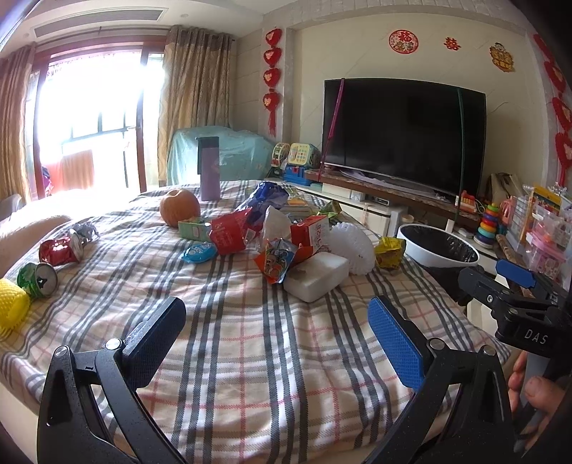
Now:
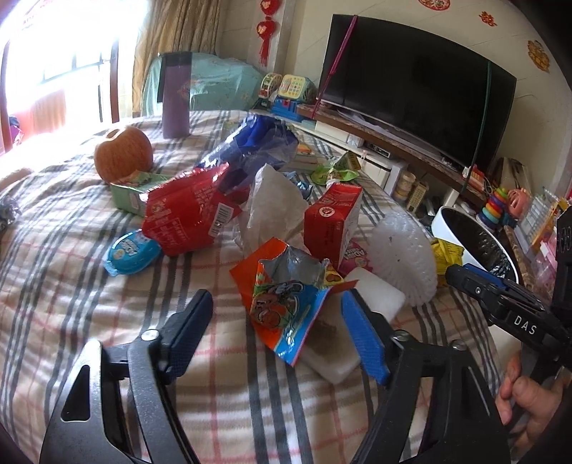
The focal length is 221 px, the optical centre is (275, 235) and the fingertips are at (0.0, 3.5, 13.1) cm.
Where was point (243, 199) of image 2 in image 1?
[261, 228]
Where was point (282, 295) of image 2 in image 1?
[278, 257]
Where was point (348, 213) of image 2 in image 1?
[312, 225]
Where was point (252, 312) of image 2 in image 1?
[265, 269]
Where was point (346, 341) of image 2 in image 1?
[310, 274]
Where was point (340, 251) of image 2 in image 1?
[311, 243]
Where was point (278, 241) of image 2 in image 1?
[277, 238]
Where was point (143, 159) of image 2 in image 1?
[195, 211]
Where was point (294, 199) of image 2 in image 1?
[285, 222]
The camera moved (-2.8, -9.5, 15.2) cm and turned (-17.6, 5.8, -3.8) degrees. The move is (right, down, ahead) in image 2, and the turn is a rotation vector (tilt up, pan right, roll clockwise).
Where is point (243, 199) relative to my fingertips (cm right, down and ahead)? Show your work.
In image 1: (261, 228)
Lens distortion: small
With the camera's turn undone = (261, 228) rotated by (17.6, -5.8, 3.8) degrees = (240, 155)
Shift in y = 155 - 199 = -44 px
Pixels from centre = 155 - 235 = -80 px
Depth = (focal length * move down - pixels from centre * move ahead) / shift = (221 * (-9.5) - (-80) * 15.2) / (-44) = (-2099.5 - (-1216)) / (-44) = -883.5 / (-44) = 20.1 cm
Right of the camera = (x - centre x) * depth / focal length = (243 - 275) * 20.1 / 221 = -2.9 cm
Down from the camera = (y - centre y) * depth / focal length = (199 - 235) * 20.1 / 221 = -3.3 cm
Offset = (right, down, depth) - fingertips = (-2.9, -3.3, 20.1) - (0.0, 3.5, 13.1) = (-2.9, -6.8, 7.0) cm
Between the fingers? no
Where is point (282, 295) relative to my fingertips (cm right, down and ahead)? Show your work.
In image 1: (278, 257)
Lens distortion: small
With the camera's turn undone = (278, 257) rotated by (17.6, -5.8, 3.8) degrees = (256, 188)
Shift in y = 188 - 295 = -107 px
Pixels from centre = 188 - 235 = -47 px
Depth = (focal length * move down - pixels from centre * move ahead) / shift = (221 * (-9.5) - (-47) * 15.2) / (-107) = (-2099.5 - (-714.4)) / (-107) = -1385.1 / (-107) = 12.9 cm
Right of the camera = (x - centre x) * depth / focal length = (282 - 275) * 12.9 / 221 = 0.4 cm
Down from the camera = (y - centre y) * depth / focal length = (295 - 235) * 12.9 / 221 = 3.5 cm
Offset = (right, down, depth) - fingertips = (0.4, 3.5, 12.9) - (0.0, 3.5, 13.1) = (0.4, 0.0, -0.2) cm
Between the fingers? yes
